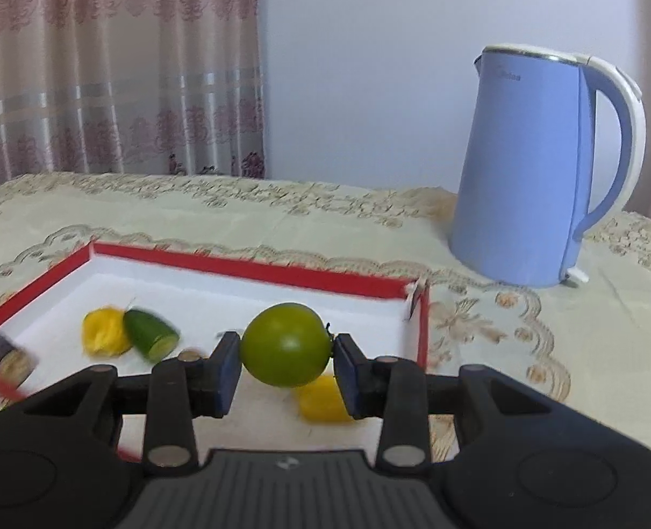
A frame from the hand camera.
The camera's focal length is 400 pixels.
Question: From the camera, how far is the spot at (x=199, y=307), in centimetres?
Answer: 32.3 centimetres.

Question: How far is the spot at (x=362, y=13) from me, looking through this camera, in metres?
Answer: 1.019 metres.

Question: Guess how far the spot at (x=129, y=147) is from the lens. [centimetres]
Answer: 99.7 centimetres.

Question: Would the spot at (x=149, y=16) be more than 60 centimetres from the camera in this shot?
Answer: Yes.

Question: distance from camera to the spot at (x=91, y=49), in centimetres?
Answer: 83.0 centimetres.

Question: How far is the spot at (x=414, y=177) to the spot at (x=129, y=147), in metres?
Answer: 0.841 metres.

